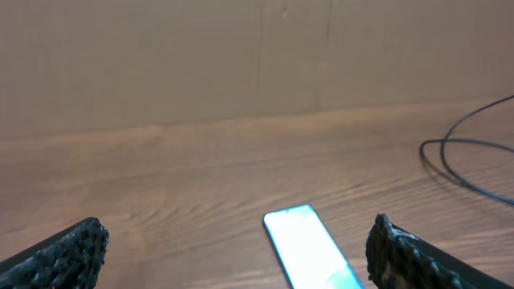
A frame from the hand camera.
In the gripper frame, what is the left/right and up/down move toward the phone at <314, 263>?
3.5 inches to the right, 8.4 inches down

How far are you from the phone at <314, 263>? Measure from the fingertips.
11.0 inches

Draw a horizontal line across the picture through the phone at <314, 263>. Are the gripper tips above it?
yes

